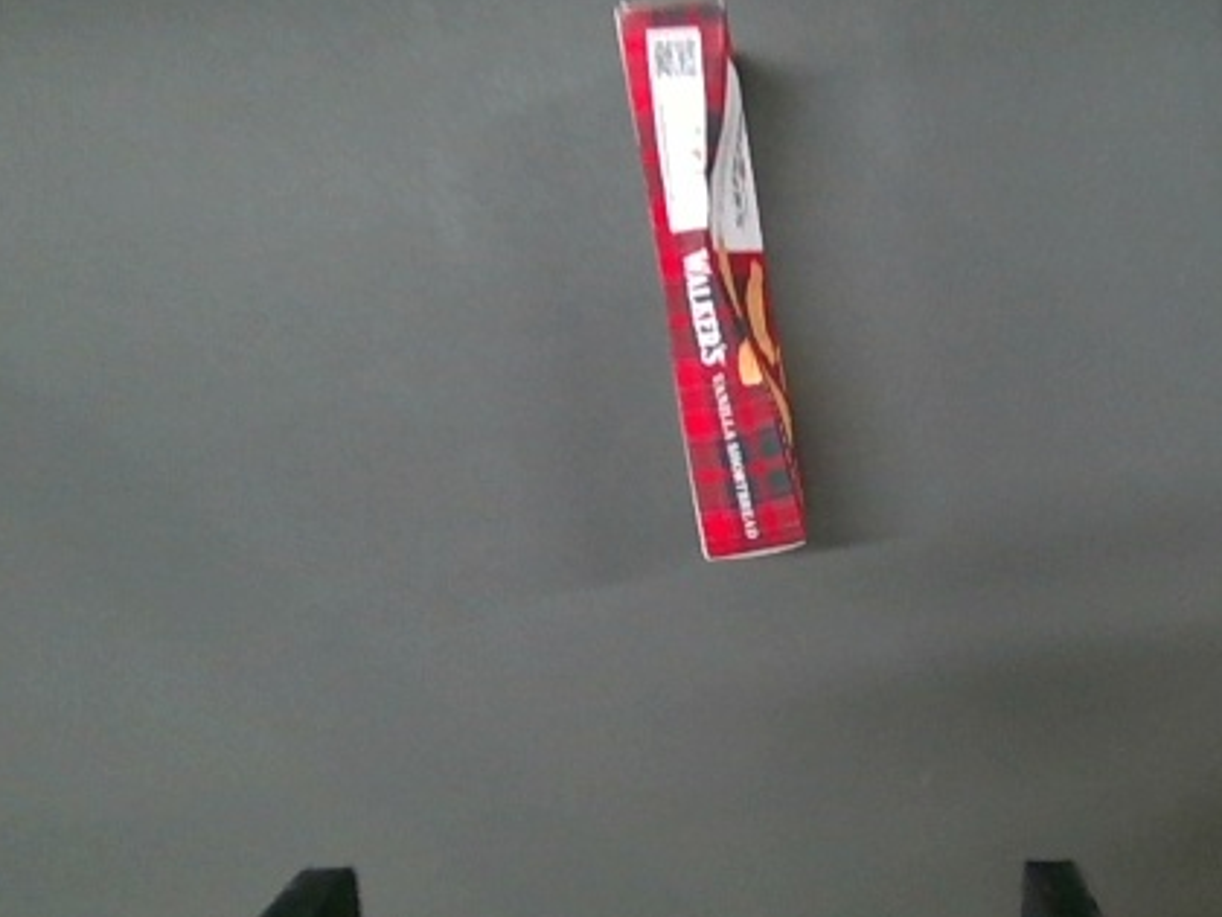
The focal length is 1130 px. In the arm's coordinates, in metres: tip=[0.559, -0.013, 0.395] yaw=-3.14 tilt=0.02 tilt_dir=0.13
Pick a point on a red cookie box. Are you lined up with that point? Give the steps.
Red cookie box: pixel (728, 278)
Spot straight below the gripper: (751, 514)
Offset right in the picture ~ -0.008 m
Offset up in the picture ~ 0.094 m
Picture right, in the arm's axes = (cos(yaw), sin(yaw)) = (cos(-3.14), sin(-3.14)) = (-1.000, -0.002)
Picture up, in the arm's axes = (-sin(yaw), cos(yaw)) = (0.002, -1.000)
Move = offset right * picture right + offset up * picture up = -0.008 * (-1.000, -0.002) + 0.094 * (0.002, -1.000) = (0.008, -0.094) m
Target = tip + move = (0.559, -0.013) + (0.008, -0.094) = (0.567, -0.107) m
Distance to move = sqrt(0.008**2 + (-0.094)**2) = 0.094 m
Lined up (within 0.02 m)? 0.094 >= 0.02, so no
